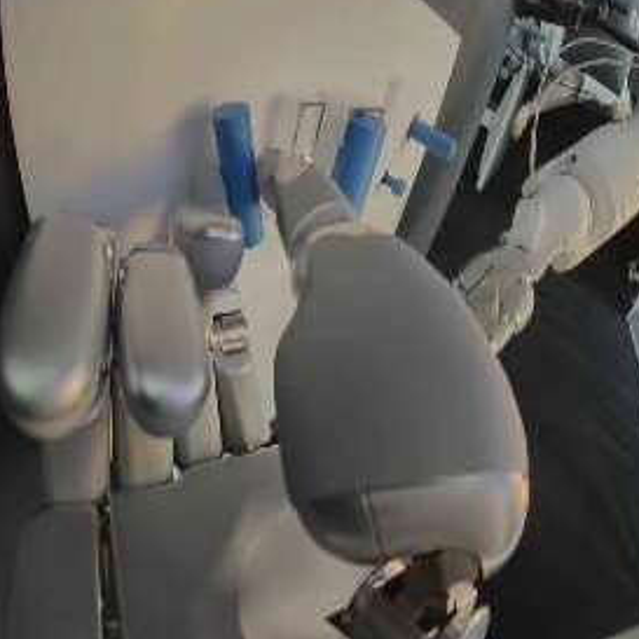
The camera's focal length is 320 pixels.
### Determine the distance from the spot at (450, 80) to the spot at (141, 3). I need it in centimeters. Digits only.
35.8

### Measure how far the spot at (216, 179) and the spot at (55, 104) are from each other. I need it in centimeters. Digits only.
7.5

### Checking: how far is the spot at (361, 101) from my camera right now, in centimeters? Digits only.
18.6

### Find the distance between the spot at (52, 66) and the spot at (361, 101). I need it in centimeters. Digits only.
17.8

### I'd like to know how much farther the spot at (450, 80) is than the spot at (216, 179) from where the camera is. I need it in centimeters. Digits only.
18.5

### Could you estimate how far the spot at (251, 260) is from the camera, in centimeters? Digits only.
18.1

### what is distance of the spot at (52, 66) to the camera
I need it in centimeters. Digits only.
5.4

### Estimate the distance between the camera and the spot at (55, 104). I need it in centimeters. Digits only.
6.0

